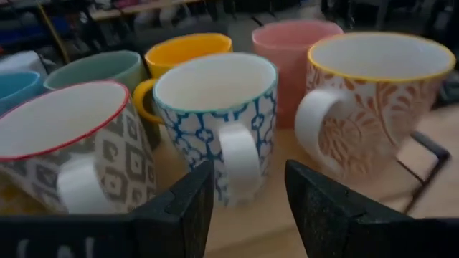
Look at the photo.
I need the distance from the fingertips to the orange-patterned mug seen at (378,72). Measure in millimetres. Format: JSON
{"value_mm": 139}
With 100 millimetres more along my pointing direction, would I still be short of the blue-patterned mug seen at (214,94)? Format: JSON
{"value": false}
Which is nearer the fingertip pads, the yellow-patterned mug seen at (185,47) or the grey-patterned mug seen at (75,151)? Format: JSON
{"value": "grey-patterned mug"}
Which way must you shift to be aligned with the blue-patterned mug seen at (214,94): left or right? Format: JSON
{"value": "left"}
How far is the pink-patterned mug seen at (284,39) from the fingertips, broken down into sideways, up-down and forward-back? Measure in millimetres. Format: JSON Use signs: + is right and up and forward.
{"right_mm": 49, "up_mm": 63, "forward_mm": 181}
